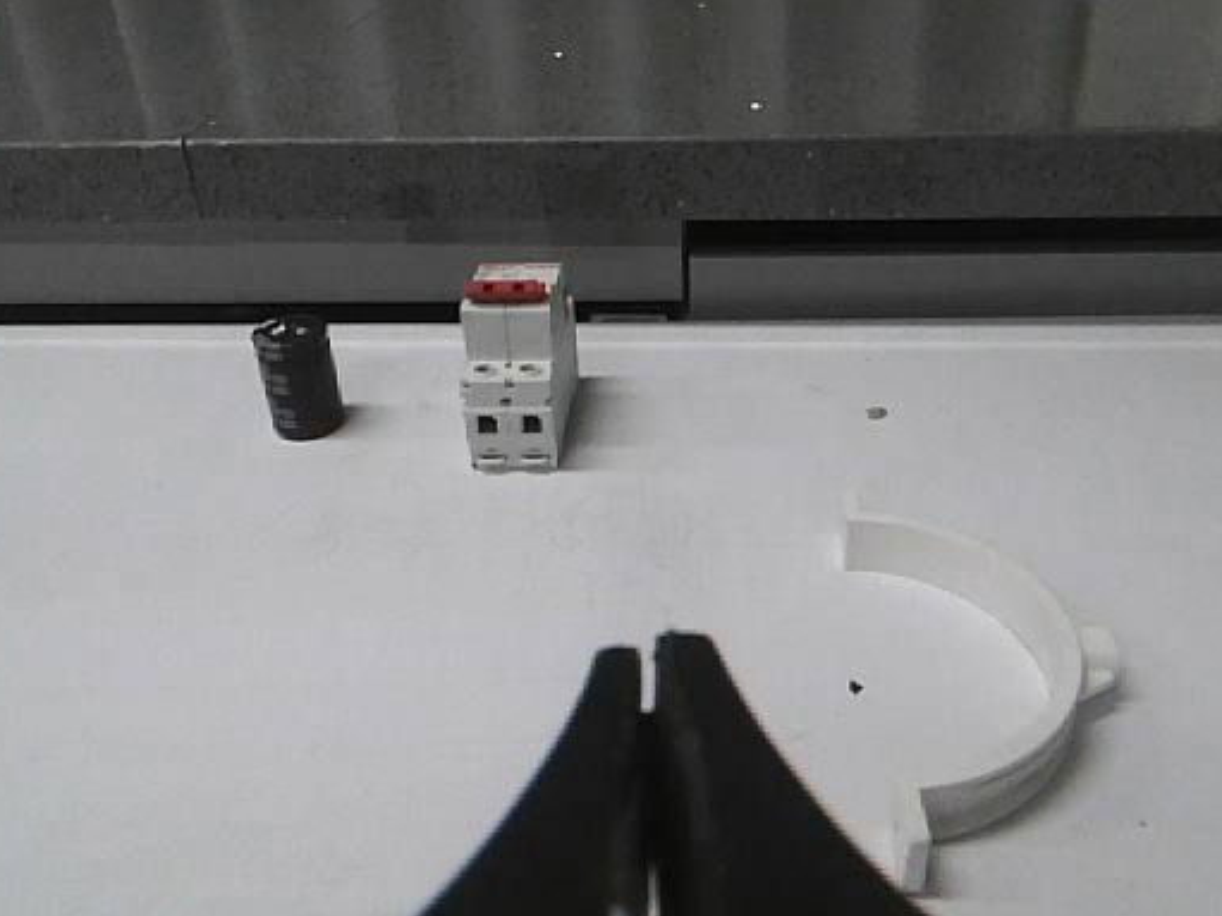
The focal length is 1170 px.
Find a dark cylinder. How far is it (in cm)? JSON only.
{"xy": [290, 343], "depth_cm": 47.6}
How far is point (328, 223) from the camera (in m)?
0.558
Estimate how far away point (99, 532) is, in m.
0.448
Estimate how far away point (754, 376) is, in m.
0.533
